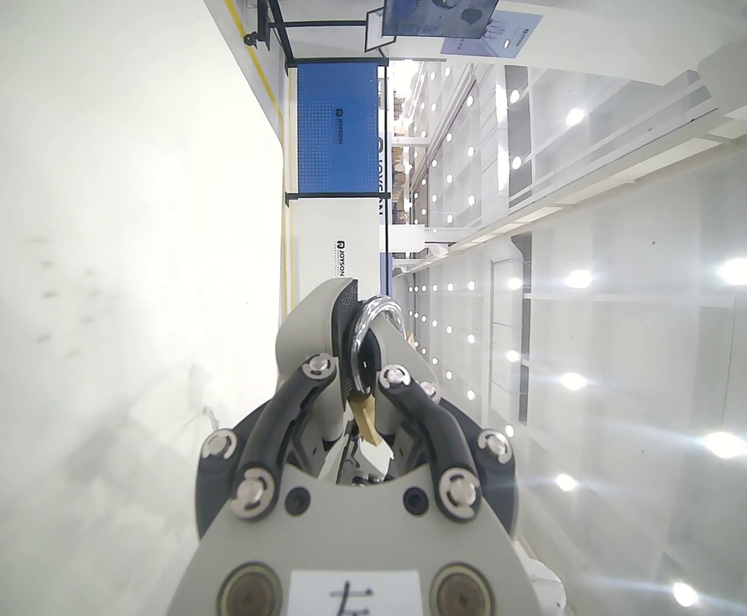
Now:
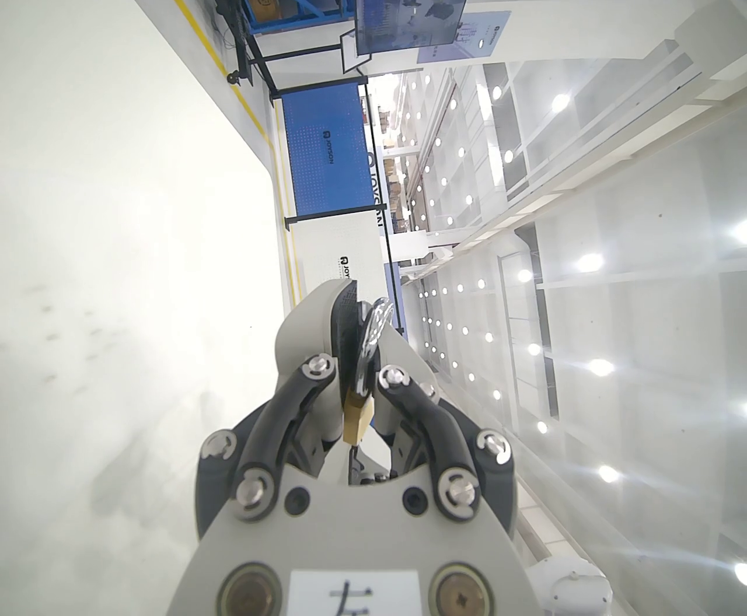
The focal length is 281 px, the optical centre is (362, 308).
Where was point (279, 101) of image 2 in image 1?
[294, 70]
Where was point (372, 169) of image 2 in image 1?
[380, 155]
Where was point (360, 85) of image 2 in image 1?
[380, 66]
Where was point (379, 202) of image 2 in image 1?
[383, 190]
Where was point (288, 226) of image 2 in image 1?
[288, 202]
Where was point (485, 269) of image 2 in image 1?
[477, 272]
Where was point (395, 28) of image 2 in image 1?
[424, 20]
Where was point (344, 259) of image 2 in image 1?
[341, 243]
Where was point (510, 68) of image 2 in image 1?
[532, 73]
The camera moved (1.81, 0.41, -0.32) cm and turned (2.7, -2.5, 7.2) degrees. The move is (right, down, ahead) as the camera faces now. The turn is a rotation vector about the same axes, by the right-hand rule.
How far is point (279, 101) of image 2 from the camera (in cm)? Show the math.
Match in image 1: (294, 70)
Lens distortion: too large to triangulate
Depth ≈ 301.7 cm
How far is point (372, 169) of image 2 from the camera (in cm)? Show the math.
Match in image 1: (380, 155)
Lens distortion: small
With the camera's turn undone = (380, 155) rotated by (-2.7, 2.5, -7.2) degrees = (374, 170)
Disparity in x = 374 - 372 = 2 px, too small to triangulate
Depth ≈ 302.9 cm
